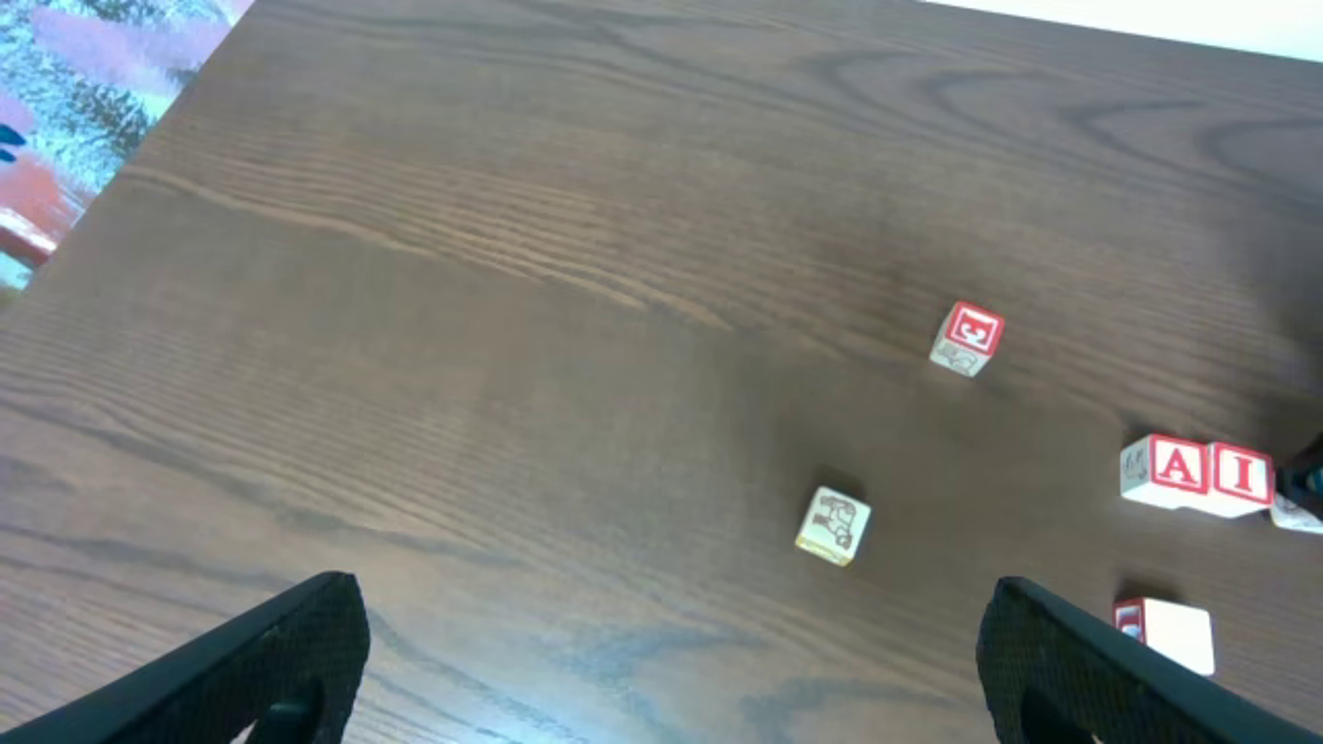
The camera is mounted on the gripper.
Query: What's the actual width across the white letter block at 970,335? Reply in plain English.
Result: I'd say 3.3 centimeters.
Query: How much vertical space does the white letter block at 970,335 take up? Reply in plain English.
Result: I'd say 3.1 centimeters.
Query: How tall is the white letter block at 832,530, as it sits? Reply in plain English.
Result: I'd say 3.1 centimeters.
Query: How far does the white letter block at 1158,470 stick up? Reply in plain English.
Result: It's 3.1 centimeters tall.
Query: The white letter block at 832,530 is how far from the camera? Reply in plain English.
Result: It's roughly 36.1 centimeters from the lens.
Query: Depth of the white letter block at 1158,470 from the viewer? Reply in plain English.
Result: Its depth is about 36.4 centimeters.
